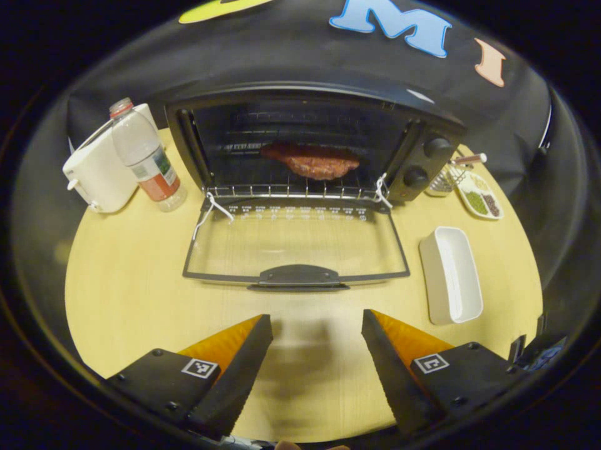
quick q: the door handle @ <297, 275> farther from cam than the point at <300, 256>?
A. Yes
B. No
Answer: B
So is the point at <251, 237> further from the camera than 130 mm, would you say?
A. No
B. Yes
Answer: B
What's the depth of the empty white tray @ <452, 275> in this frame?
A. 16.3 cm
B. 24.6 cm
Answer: B
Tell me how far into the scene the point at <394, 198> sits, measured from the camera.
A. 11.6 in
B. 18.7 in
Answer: A
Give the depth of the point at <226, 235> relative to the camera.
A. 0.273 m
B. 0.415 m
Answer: A
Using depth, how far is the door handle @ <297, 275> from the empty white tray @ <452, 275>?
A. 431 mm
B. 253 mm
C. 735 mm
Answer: B
